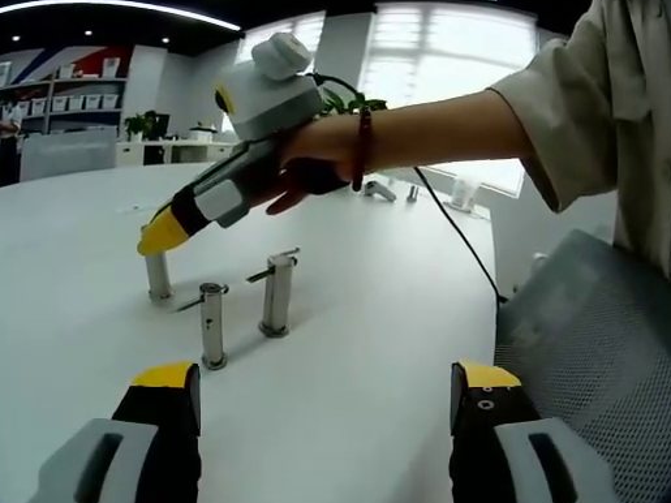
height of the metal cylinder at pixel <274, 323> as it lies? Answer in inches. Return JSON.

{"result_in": 2.6}

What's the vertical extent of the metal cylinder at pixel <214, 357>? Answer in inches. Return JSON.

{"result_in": 2.5}

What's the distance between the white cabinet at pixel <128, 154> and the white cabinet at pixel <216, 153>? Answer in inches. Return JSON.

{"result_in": 45.0}

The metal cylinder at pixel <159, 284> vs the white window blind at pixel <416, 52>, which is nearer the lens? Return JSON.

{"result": "metal cylinder"}

